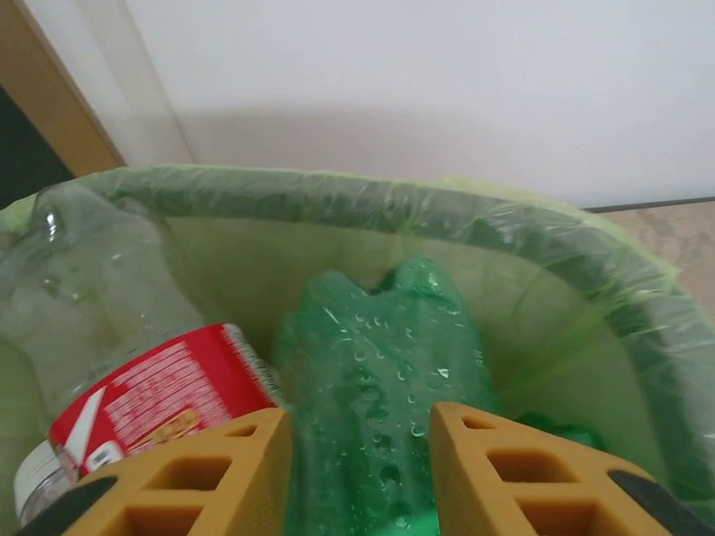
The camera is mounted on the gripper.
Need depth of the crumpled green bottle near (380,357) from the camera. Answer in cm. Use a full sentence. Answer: The depth of the crumpled green bottle near (380,357) is 12.1 cm.
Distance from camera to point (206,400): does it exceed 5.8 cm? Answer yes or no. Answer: Yes
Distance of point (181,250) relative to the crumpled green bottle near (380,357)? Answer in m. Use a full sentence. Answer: Between the crumpled green bottle near (380,357) and point (181,250), the distance is 0.103 m.
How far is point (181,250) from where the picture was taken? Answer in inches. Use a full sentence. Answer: Point (181,250) has a depth from the camera of 7.1 in.
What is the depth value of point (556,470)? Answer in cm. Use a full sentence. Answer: In this image, the depth of point (556,470) is roughly 6.6 cm.
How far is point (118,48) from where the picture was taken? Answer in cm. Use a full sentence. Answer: Relative to the camera, point (118,48) sits at a depth of 31.8 cm.
